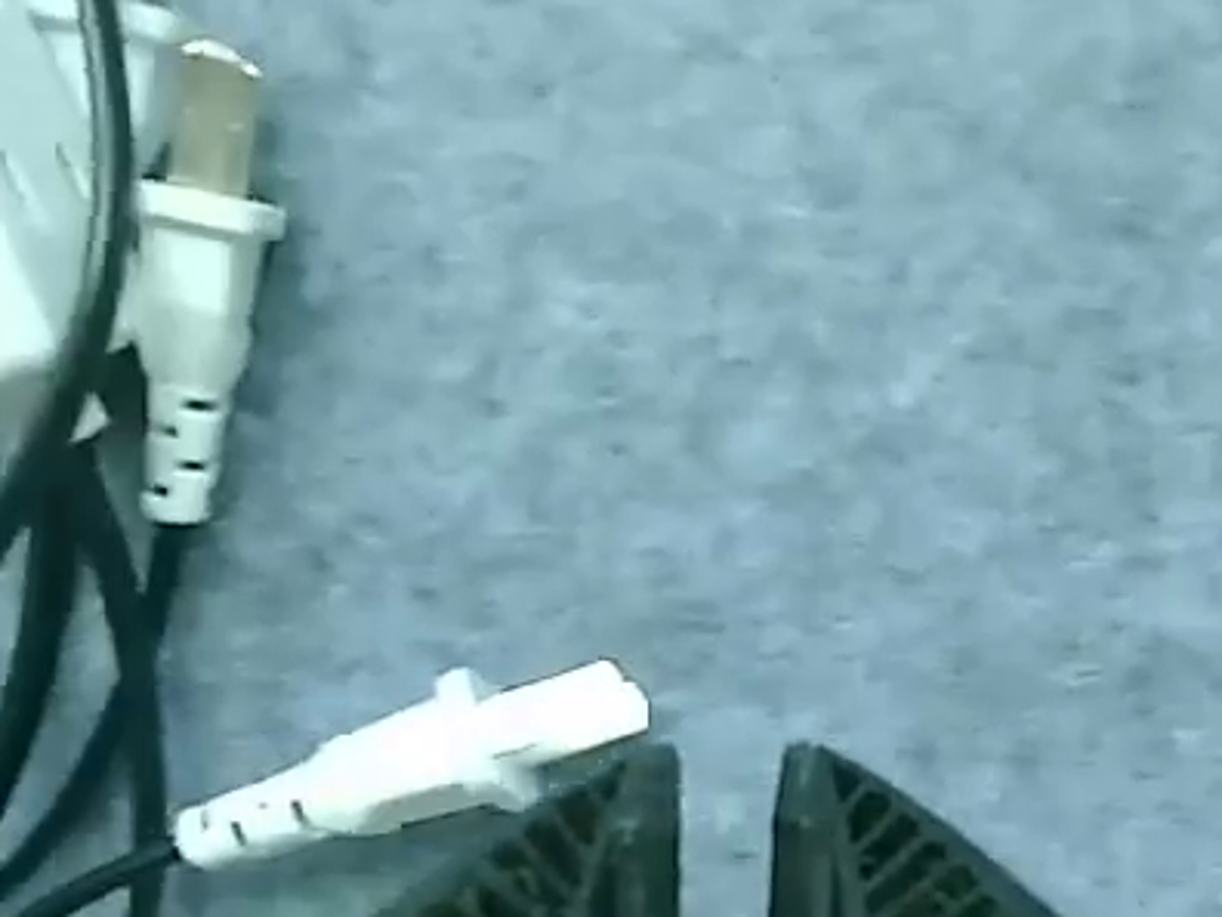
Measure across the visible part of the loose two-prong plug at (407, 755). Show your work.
Real span ≈ 5.2 cm
Edges: (238, 787), (645, 710)
Span in the image = √((645 − 238)² + (787 − 710)²) = 414 px
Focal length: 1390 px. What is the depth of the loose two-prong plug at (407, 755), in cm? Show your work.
Distance = focal length × real span / span in the image = 1390 × 5.2 / 414 = 17.5 cm
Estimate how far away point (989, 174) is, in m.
0.170
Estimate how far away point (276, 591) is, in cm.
17.3
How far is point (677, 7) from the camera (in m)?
0.170
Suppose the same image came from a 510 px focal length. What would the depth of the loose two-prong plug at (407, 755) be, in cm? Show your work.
Distance = focal length × real span / span in the image = 510 × 5.2 / 414 = 6.4 cm
